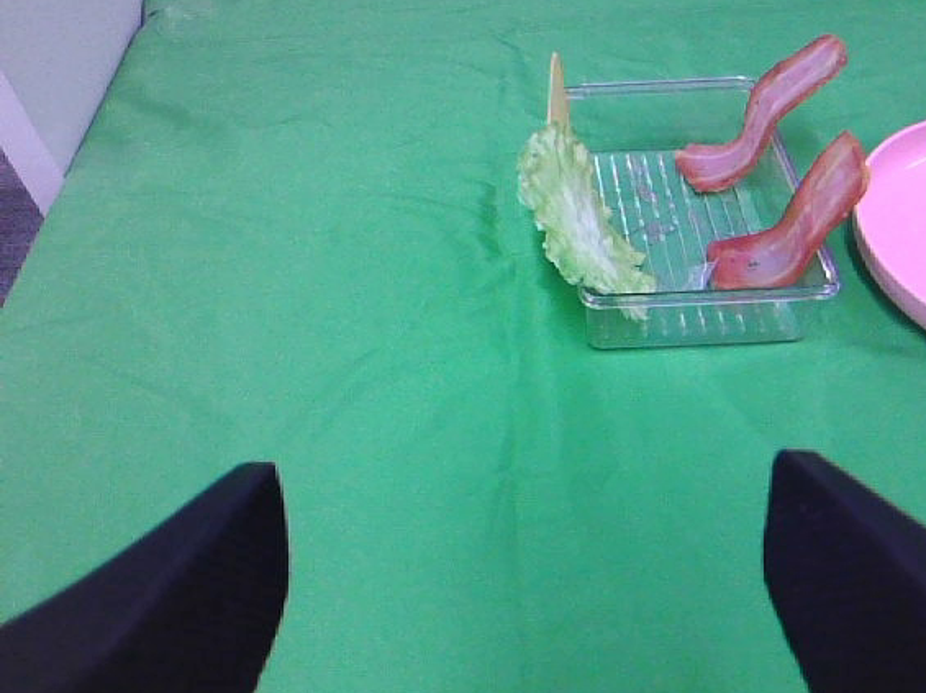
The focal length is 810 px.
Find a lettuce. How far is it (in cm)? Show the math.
Pixel: (584, 246)
Endpoints: (531, 137), (615, 292)
Size in pixels = sqrt((615 - 531)^2 + (292 - 137)^2) = 176 px
Actual size: about 9.4 cm
Distance = focal length * actual size / size in pixels = 810 * 9.4 / 176 = 43.3 cm
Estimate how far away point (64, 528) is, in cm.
38.4
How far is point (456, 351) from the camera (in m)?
0.450
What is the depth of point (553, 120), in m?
0.448
